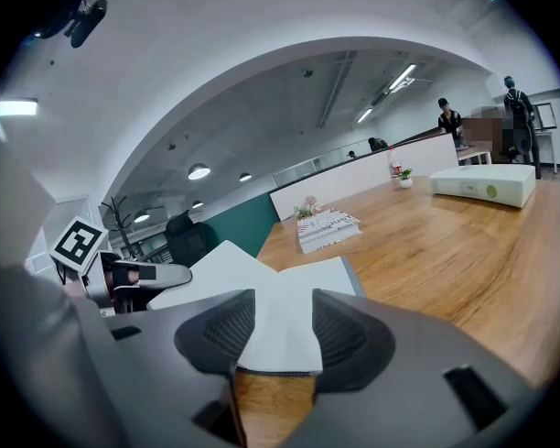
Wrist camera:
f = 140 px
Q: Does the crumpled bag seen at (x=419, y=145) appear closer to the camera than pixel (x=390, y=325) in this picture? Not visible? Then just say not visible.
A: not visible
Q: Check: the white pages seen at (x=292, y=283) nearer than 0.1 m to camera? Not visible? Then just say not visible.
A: nope
